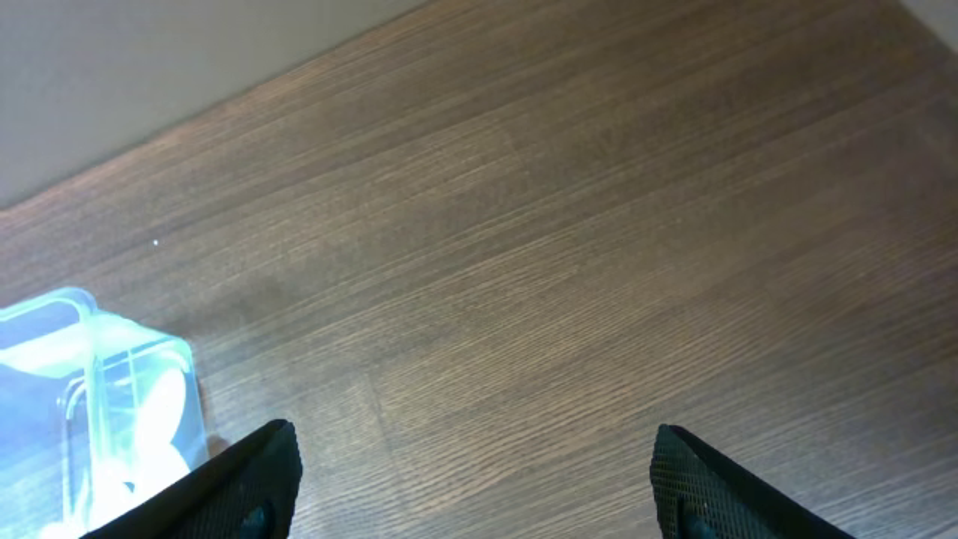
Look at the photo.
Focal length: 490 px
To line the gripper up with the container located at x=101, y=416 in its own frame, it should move 0.199 meters to the left and 0.107 meters down.
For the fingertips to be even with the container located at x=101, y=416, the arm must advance 0.126 meters.
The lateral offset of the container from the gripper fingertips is 0.199 meters to the left.
